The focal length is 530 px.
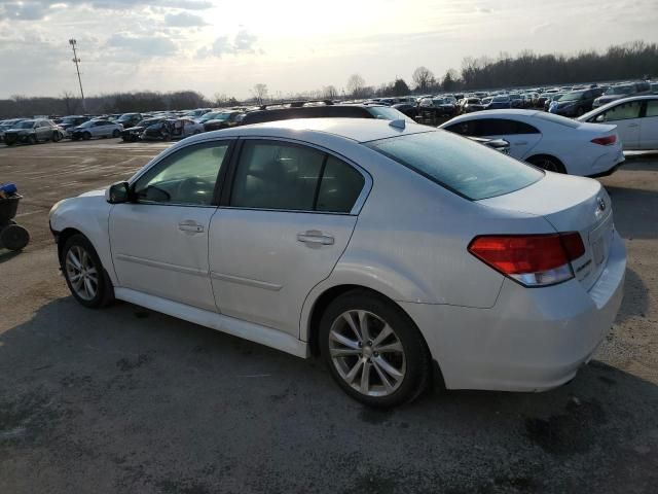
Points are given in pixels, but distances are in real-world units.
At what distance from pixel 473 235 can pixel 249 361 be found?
201 centimetres

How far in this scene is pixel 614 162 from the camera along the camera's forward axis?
346 inches

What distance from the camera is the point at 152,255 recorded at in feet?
13.5

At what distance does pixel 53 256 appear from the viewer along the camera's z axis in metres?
7.09

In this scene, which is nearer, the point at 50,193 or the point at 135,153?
the point at 50,193

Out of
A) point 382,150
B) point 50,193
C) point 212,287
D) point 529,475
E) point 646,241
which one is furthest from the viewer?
point 50,193

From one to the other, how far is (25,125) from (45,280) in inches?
1604

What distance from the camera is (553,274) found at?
2549 mm

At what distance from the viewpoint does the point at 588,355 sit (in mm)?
2656

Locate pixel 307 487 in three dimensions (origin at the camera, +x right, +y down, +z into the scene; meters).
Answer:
(-0.10, 1.16, 2.58)

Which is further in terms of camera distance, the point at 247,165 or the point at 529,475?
the point at 247,165

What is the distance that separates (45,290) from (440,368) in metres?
4.60

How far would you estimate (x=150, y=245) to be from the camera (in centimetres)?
411

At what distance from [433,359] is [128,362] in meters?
2.35

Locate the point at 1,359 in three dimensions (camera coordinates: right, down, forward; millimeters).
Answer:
(-2526, 868, 4117)

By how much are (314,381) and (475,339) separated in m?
1.30

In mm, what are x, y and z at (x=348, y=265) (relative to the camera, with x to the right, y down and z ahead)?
(105, 99, 2941)

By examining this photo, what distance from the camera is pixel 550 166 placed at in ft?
29.7

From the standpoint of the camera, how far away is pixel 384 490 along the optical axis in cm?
252

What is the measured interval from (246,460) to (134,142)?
34712 mm

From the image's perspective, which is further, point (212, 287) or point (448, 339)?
point (212, 287)

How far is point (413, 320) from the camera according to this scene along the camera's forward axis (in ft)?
9.21

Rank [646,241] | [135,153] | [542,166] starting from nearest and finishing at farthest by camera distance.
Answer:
[646,241] → [542,166] → [135,153]
